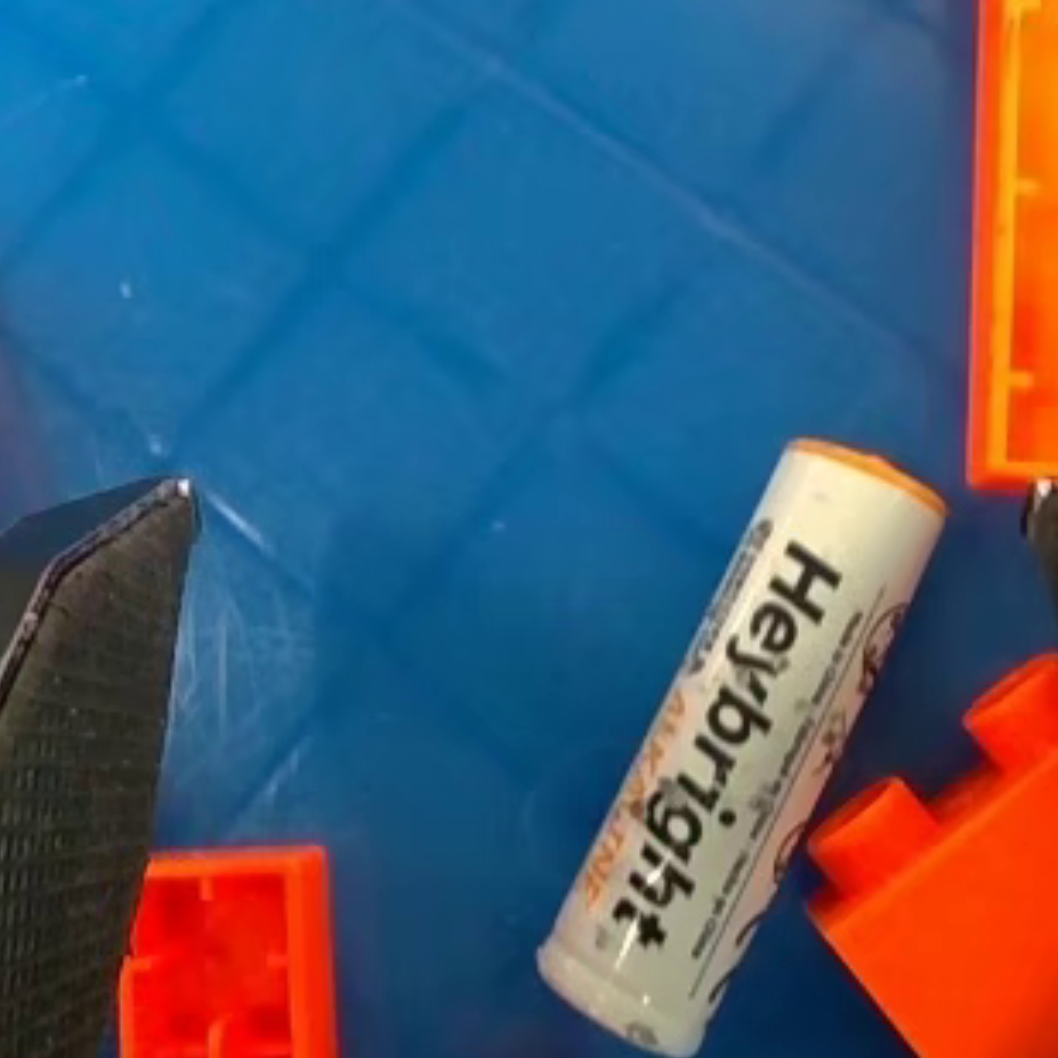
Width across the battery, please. roughly 1.4 centimeters
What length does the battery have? roughly 5.2 centimeters
